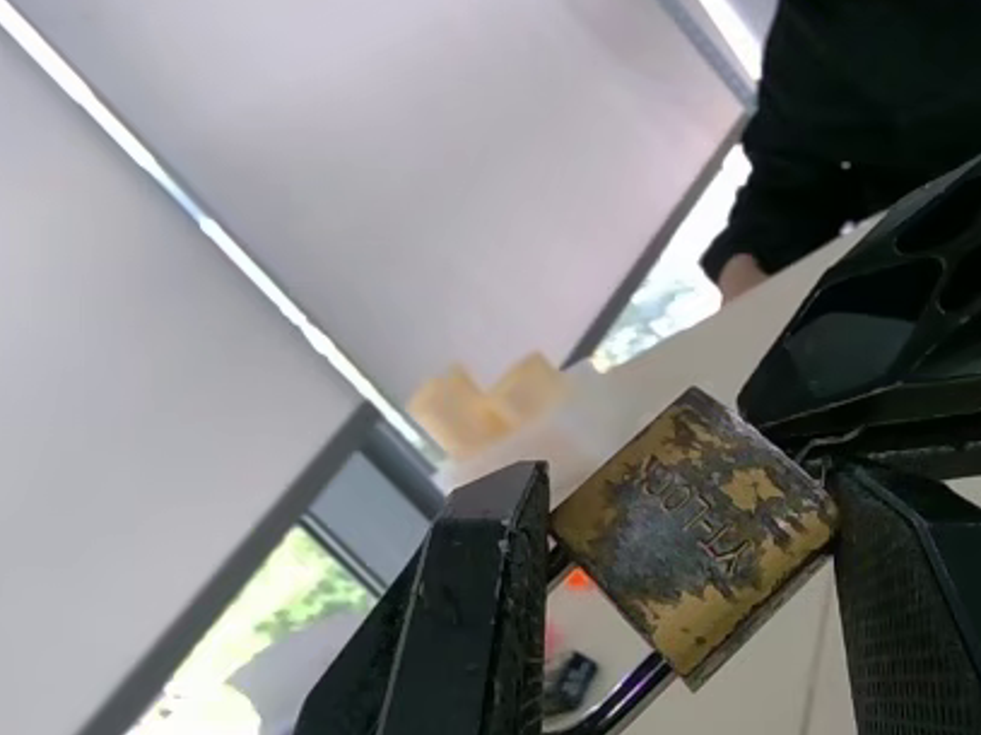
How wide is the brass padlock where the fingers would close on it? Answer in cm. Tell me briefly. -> 2.4 centimetres or so.
